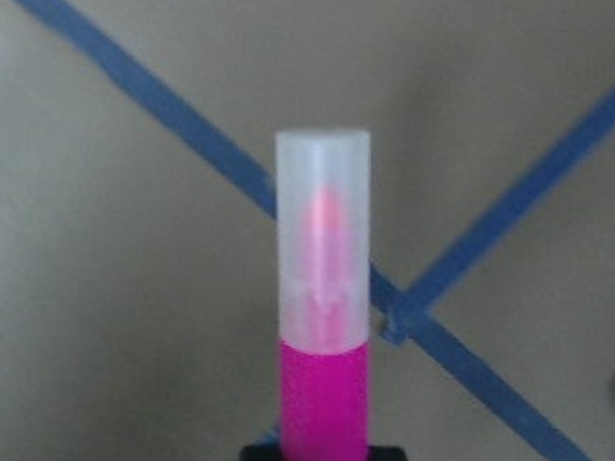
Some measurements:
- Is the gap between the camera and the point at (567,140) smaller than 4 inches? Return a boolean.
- False
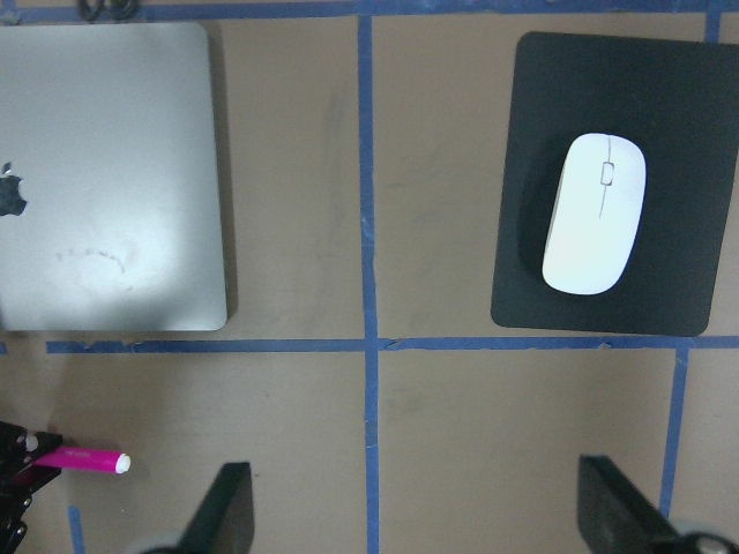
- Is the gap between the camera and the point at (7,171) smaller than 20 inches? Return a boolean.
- True
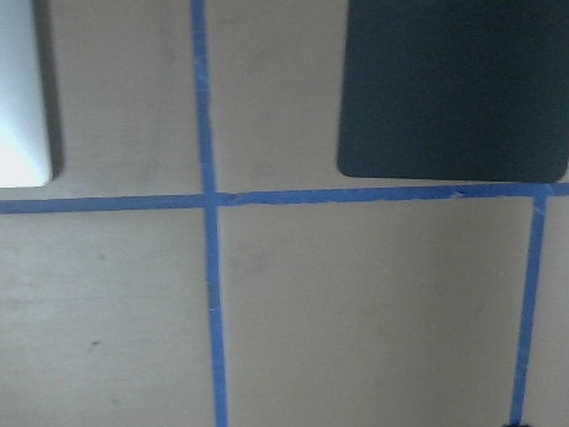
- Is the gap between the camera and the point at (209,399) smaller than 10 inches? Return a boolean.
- False
